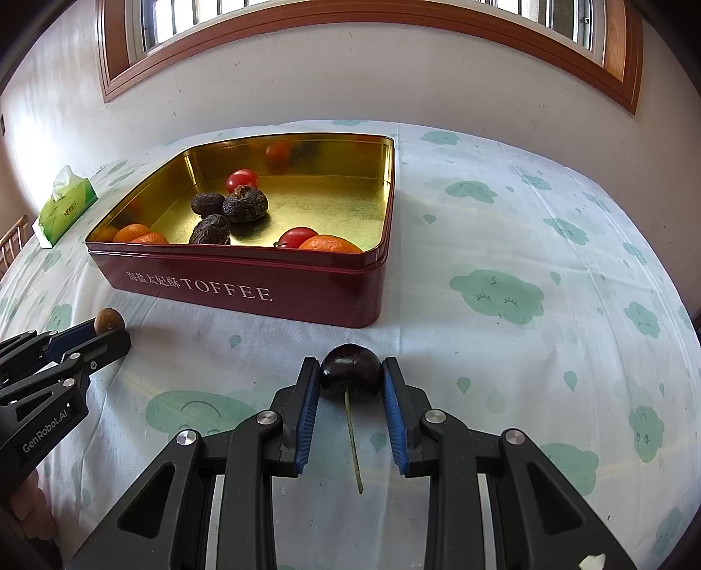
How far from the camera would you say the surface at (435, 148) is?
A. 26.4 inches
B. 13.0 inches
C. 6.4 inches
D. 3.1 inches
B
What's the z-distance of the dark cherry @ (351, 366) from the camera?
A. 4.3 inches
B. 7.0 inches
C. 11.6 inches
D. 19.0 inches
A
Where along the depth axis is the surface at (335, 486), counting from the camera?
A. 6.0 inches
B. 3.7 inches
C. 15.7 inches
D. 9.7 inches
B
